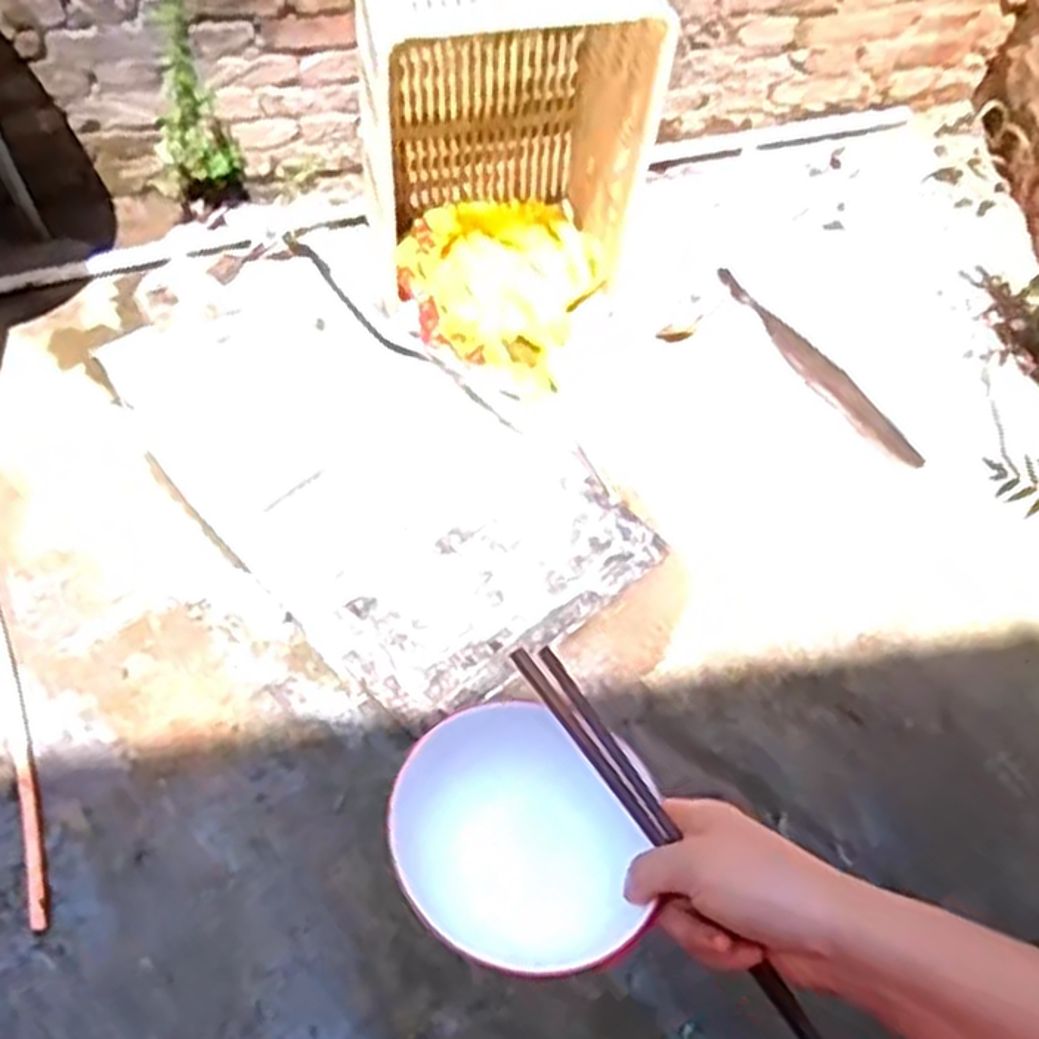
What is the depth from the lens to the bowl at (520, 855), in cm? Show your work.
Edge pixels: (518, 700), (518, 975)
Actual span parallel to the image plane ≈ 13.9 cm
Span in the image = 975 - 700 = 275 px
Focal length ≈ 1040 px
Distance = focal length · actual span / span in the image = 1040 · 13.9 / 275 = 52.6 cm
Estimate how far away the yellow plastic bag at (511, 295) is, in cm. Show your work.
Edge pixels: (396, 279), (604, 279)
Actual span parallel to the image plane ≈ 36.6 cm
Span in the image = 604 - 396 = 208 px
Distance = focal length · actual span / span in the image = 1040 · 36.6 / 208 = 183.0 cm
